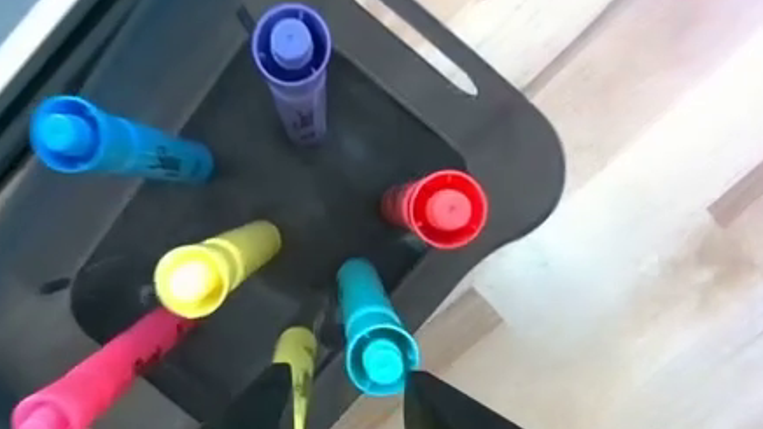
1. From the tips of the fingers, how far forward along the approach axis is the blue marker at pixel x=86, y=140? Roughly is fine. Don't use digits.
Two inches.
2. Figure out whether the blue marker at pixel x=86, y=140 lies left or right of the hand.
Left.
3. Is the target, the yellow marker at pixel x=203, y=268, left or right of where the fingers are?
Left.
